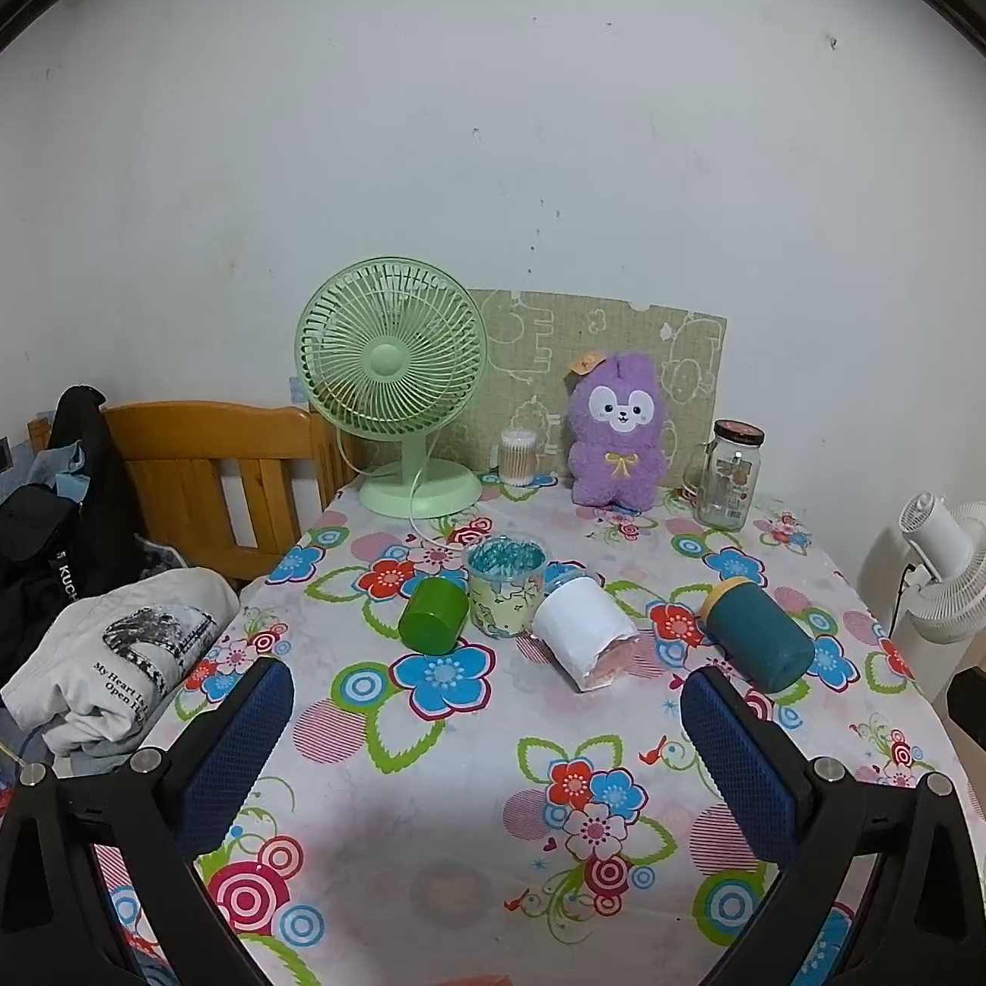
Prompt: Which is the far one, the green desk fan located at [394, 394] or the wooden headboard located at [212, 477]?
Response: wooden headboard

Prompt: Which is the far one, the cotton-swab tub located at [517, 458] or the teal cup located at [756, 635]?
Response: cotton-swab tub

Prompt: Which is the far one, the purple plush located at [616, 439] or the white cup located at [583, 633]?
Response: purple plush

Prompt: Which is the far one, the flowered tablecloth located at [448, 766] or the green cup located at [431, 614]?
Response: green cup

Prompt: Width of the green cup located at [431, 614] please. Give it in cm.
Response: 4.9

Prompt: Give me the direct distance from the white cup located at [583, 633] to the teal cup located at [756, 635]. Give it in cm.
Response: 16.1

